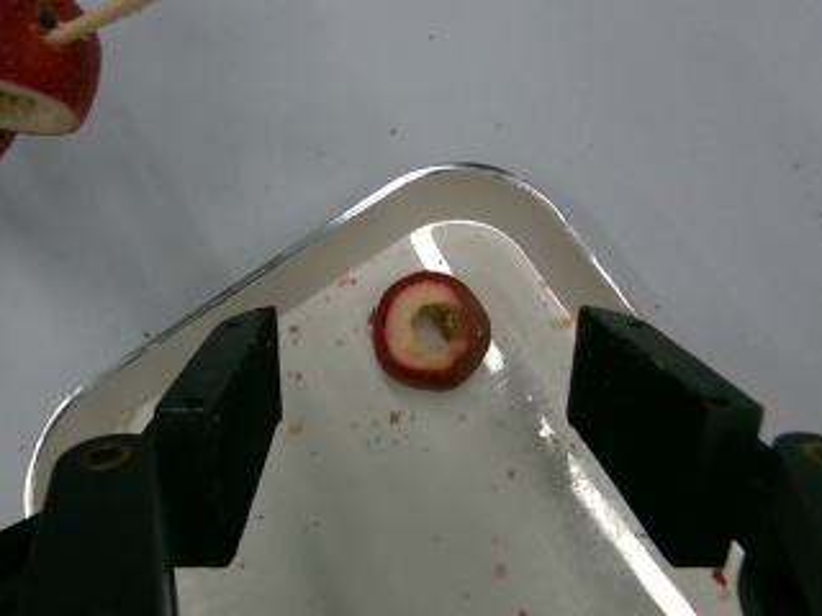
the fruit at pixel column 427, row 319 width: 2.7 centimetres
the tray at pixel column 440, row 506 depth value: 14.0 centimetres
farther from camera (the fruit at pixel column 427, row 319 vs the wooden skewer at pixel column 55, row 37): the fruit
